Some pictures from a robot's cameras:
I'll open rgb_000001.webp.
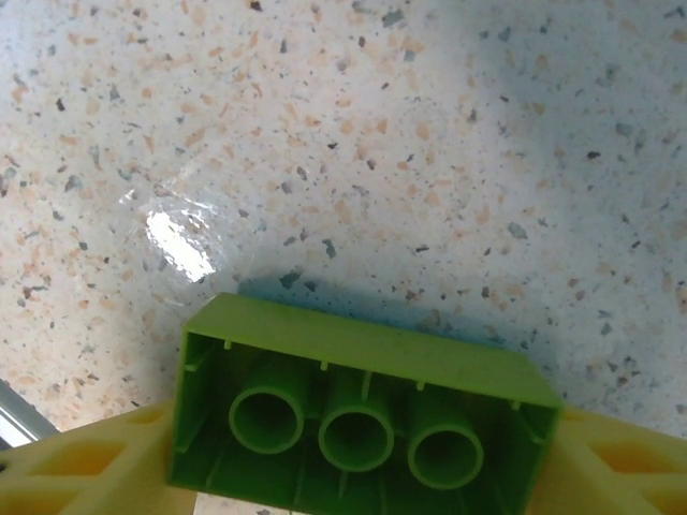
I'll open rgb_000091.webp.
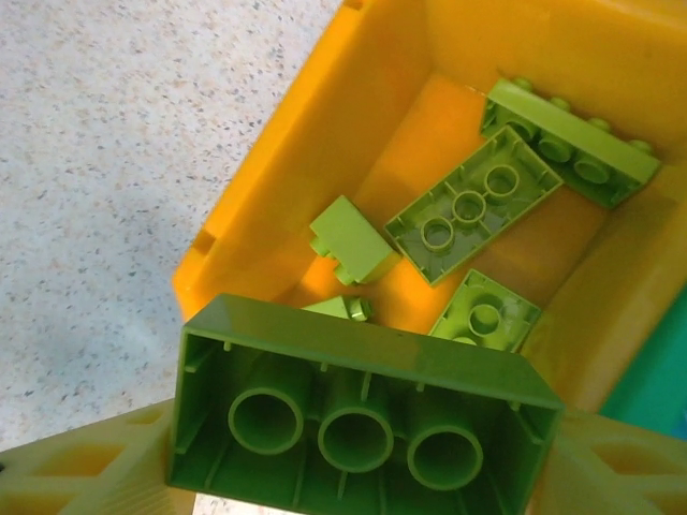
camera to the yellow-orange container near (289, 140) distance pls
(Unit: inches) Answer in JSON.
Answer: {"result_in": 5.1}
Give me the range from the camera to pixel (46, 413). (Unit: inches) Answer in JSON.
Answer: {"result_in": 9.5}
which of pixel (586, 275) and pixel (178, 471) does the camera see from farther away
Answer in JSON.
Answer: {"result": "pixel (586, 275)"}
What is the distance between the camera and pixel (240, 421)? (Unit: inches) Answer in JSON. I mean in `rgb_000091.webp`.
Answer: {"result_in": 3.0}
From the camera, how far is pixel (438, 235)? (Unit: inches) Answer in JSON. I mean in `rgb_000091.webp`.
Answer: {"result_in": 6.8}
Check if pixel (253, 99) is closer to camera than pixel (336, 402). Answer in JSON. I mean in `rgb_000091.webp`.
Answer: {"result": false}
